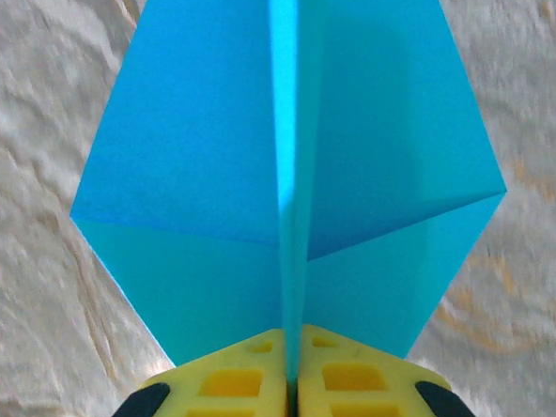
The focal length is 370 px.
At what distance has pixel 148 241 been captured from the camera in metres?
0.077

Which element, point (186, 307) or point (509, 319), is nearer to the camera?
point (186, 307)

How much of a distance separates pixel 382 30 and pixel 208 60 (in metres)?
0.039

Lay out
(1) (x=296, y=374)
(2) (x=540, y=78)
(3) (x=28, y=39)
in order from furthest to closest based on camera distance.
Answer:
(3) (x=28, y=39), (2) (x=540, y=78), (1) (x=296, y=374)

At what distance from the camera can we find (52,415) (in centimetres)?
15.6

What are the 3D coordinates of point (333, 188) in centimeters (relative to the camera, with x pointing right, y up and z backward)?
(1.2, 0.4, -7.8)

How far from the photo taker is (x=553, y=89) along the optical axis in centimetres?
10.8

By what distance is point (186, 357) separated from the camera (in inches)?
3.47

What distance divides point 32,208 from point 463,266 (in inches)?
6.36

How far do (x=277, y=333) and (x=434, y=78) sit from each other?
0.224 ft

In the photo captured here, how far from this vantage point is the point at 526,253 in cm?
11.5

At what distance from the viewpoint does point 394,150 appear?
81mm

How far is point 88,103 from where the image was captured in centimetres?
13.7

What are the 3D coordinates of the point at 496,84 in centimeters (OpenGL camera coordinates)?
(6.8, 3.8, -11.1)

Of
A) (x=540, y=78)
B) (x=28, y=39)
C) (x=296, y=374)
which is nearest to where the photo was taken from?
(x=296, y=374)

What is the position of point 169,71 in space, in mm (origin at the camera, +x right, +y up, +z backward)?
(-23, 29, -78)

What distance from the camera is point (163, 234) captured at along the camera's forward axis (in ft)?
0.252

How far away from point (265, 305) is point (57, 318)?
0.366ft

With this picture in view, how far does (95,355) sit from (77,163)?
0.076 meters

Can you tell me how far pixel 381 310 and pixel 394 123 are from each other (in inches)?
1.70

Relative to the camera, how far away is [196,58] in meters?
0.079

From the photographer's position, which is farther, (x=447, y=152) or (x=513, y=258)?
(x=513, y=258)

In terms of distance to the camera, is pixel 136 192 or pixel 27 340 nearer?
pixel 136 192
